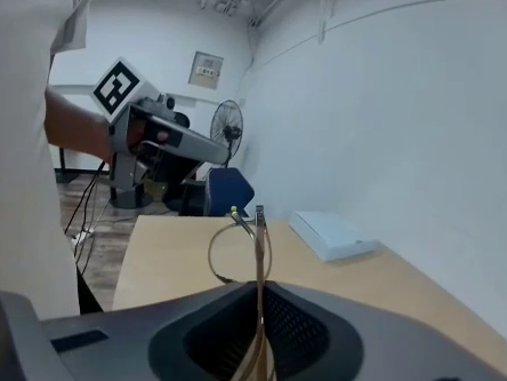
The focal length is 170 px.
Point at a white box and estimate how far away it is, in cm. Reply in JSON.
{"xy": [334, 232], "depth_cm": 60.5}
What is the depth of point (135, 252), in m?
0.36
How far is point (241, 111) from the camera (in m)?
2.61
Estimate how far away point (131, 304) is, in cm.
24.4
